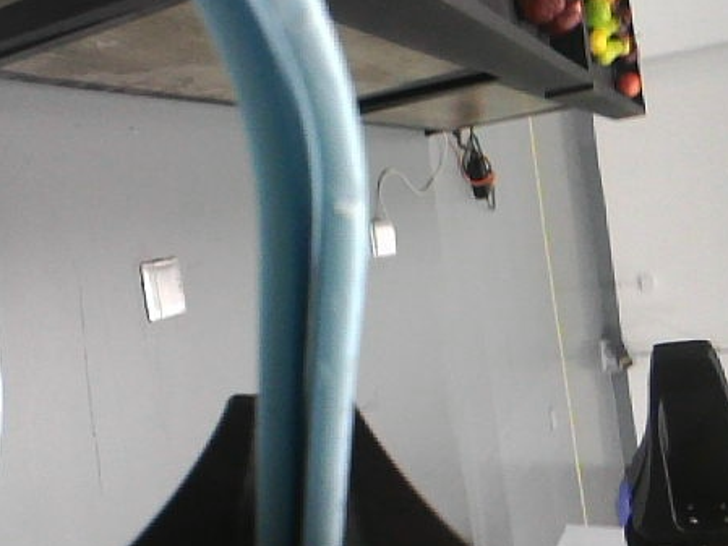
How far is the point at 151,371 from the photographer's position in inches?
57.19

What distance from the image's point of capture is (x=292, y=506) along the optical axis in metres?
0.083

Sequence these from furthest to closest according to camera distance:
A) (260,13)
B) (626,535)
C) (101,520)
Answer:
1. (101,520)
2. (626,535)
3. (260,13)

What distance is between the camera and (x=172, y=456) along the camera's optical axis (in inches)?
58.48

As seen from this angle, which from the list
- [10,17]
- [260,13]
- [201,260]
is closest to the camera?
[260,13]

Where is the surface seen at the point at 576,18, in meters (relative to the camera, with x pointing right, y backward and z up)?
(0.432, -1.677, 0.522)

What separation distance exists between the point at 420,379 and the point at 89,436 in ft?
5.215

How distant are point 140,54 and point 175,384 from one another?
703 millimetres

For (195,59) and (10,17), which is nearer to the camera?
(10,17)

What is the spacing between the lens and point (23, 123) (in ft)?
4.025

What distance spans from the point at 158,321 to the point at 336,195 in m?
1.456

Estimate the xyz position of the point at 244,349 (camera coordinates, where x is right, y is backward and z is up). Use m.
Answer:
(-0.262, -1.735, -0.167)

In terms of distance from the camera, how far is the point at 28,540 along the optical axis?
1173 mm

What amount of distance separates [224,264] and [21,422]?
0.607 m

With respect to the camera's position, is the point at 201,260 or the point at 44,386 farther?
the point at 201,260

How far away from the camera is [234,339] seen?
67.16 inches

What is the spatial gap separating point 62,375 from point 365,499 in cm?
127.3

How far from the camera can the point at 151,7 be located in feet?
2.770

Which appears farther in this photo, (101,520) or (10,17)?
(101,520)

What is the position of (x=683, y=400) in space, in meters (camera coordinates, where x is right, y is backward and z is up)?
(0.127, -0.337, -0.051)

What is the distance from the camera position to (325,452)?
0.268 feet

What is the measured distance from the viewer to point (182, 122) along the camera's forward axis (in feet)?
5.258

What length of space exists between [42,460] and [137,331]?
29.5 cm
